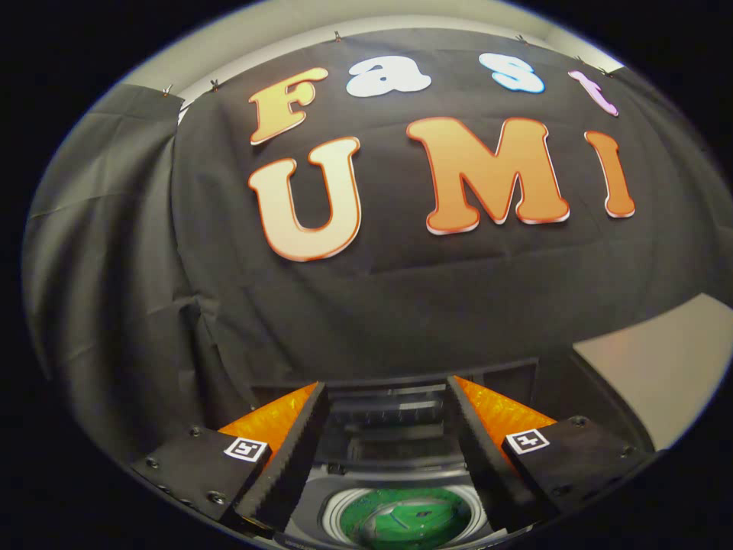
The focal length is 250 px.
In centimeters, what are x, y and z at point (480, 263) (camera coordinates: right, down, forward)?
(25.5, -3.1, 52.1)

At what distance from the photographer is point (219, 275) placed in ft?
2.22

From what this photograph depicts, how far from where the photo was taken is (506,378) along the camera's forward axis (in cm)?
22.6

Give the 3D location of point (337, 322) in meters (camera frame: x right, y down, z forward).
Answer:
(-0.076, 0.143, 0.642)

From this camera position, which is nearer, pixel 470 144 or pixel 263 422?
pixel 263 422

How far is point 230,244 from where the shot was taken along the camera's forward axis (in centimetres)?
68.6

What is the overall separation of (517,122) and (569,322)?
609 mm

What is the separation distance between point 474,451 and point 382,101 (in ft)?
2.46

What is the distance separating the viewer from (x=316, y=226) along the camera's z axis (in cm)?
60.4

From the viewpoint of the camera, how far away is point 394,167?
0.53m

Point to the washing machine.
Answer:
[393, 474]

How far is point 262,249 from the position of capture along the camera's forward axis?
2.172 ft

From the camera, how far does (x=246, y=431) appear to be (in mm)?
77

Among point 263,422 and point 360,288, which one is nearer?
point 263,422

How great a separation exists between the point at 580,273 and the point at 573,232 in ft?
0.40

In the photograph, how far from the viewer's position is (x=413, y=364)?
613 mm

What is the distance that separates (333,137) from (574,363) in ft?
2.37

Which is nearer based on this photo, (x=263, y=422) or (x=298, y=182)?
(x=263, y=422)
